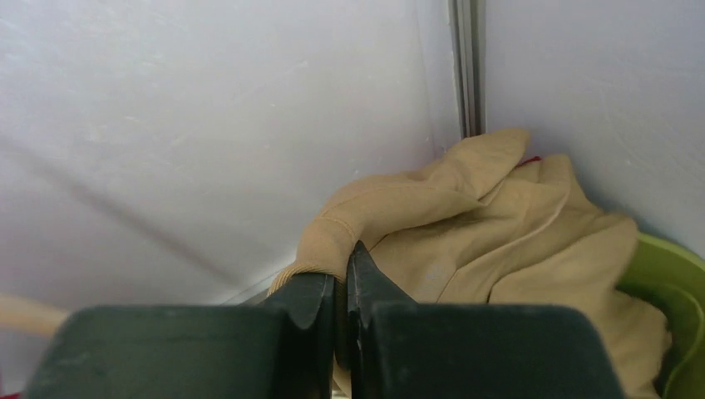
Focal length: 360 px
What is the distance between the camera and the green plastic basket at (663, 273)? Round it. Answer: The green plastic basket at (663, 273) sits about 0.35 m away.
